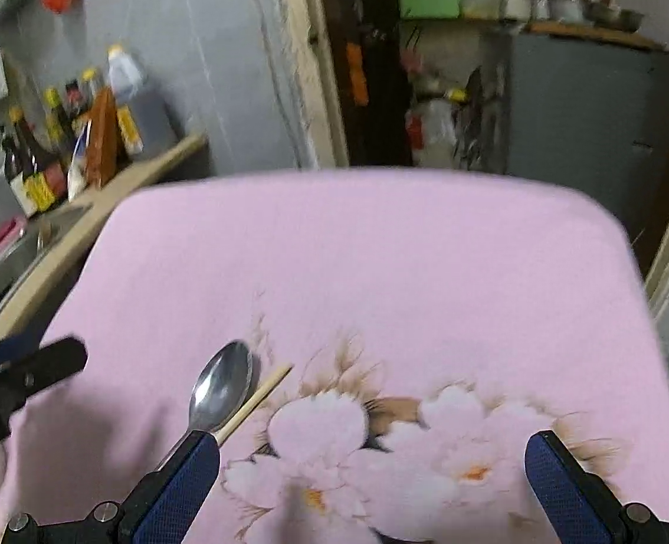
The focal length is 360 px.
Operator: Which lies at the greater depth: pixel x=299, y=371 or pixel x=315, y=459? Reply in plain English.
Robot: Between pixel x=299, y=371 and pixel x=315, y=459, the greater distance from the camera belongs to pixel x=299, y=371.
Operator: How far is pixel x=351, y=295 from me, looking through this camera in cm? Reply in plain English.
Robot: The picture puts pixel x=351, y=295 at a depth of 22.6 cm.
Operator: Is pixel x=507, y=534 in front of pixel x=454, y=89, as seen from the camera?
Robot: Yep
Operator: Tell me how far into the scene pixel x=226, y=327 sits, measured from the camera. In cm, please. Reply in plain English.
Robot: The depth of pixel x=226, y=327 is 22.8 cm.
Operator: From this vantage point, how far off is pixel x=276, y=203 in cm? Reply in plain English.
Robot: The depth of pixel x=276, y=203 is 30.0 cm.
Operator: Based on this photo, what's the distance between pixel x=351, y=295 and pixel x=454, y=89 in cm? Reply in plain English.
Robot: Pixel x=454, y=89 lies at a distance from pixel x=351, y=295 of about 171.2 cm.
